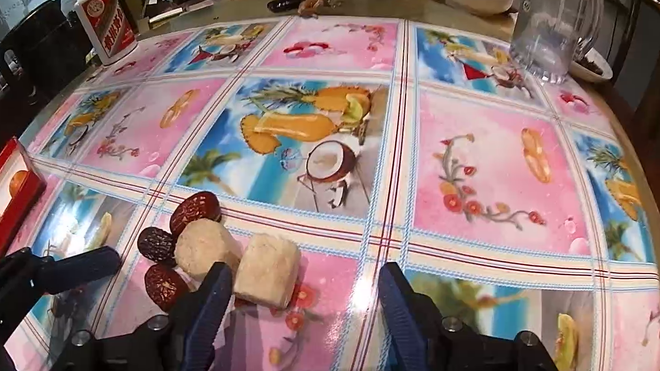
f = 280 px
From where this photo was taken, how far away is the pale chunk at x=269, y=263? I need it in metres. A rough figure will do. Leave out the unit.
0.11
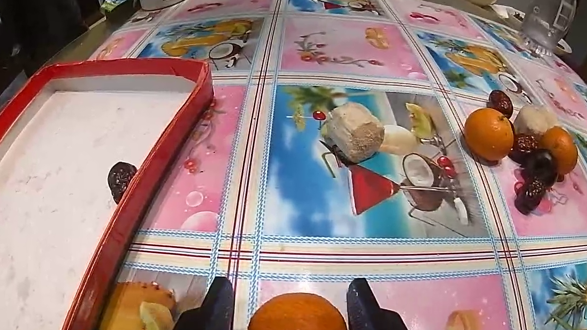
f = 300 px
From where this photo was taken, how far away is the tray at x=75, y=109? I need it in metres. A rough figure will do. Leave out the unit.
0.20
